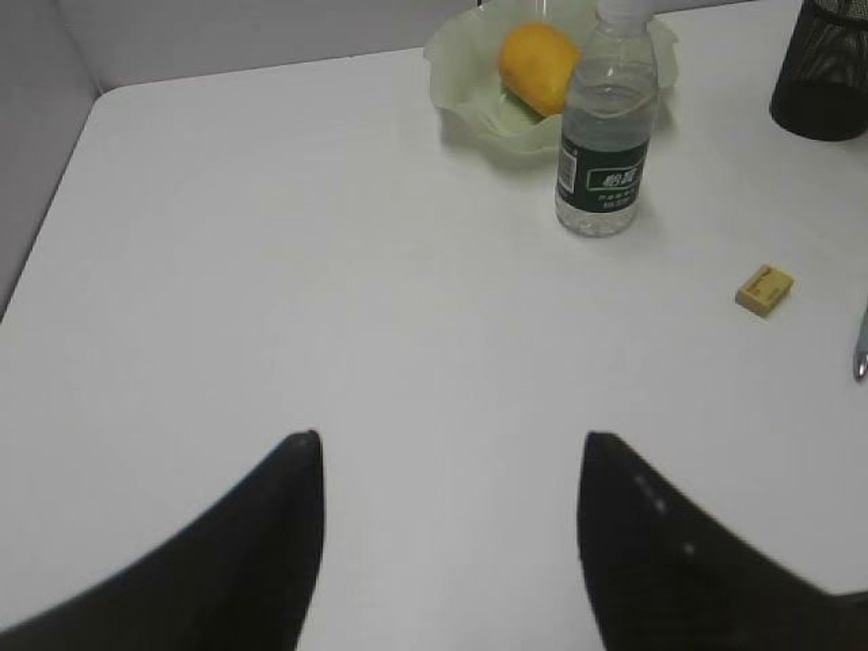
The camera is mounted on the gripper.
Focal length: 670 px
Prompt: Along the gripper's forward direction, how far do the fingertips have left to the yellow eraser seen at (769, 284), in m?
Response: 0.307 meters

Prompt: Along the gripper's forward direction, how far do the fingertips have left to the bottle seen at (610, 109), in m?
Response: 0.328 meters

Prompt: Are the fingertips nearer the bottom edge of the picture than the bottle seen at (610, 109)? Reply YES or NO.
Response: YES

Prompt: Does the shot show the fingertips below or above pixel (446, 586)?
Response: above

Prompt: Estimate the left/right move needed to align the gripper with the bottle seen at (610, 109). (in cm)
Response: right 10.4 centimeters

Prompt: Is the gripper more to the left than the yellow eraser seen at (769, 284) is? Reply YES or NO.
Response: YES

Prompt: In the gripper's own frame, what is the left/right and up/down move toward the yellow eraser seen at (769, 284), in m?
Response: right 0.210 meters, down 0.067 meters

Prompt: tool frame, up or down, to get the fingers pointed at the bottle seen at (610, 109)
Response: up

